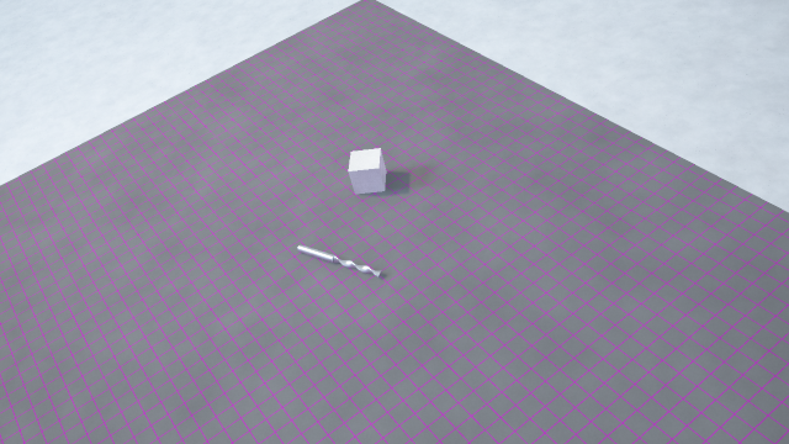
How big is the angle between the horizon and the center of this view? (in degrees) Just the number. 44
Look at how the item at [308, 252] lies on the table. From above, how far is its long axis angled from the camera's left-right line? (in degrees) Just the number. 30
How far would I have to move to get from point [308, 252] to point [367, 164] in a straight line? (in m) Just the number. 0.08
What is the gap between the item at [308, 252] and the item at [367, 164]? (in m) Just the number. 0.06
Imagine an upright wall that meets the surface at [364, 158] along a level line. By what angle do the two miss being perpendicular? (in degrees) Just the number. 0
